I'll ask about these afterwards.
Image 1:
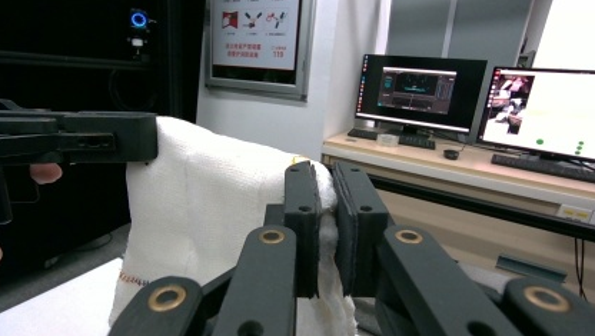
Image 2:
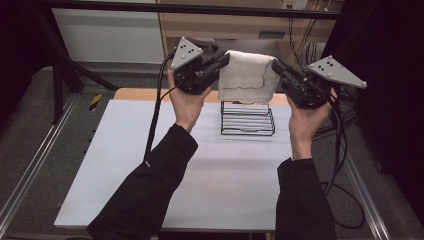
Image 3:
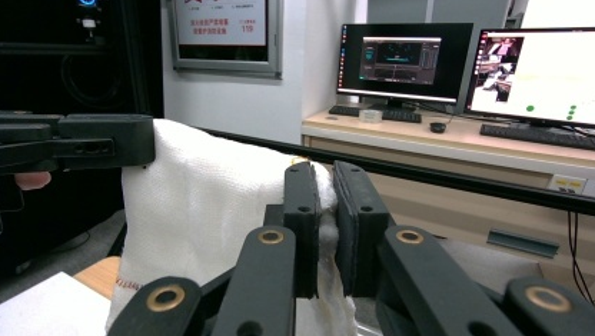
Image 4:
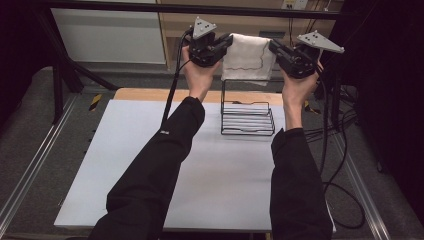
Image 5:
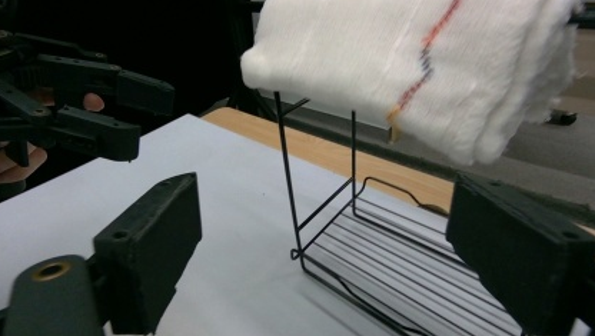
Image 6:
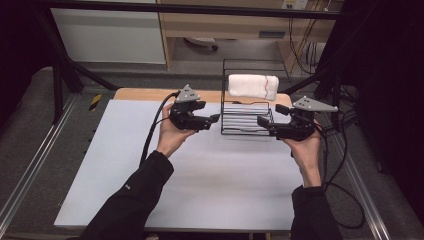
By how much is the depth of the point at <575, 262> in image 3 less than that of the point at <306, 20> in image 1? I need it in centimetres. 34 centimeters
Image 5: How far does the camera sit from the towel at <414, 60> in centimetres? approximately 12 centimeters
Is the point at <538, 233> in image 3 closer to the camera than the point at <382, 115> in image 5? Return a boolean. false
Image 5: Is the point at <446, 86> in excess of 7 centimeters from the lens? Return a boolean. true
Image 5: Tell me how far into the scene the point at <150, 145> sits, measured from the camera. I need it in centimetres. approximately 62 centimeters
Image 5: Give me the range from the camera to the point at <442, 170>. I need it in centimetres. approximately 143 centimeters
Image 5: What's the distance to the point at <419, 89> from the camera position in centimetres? approximately 12 centimeters
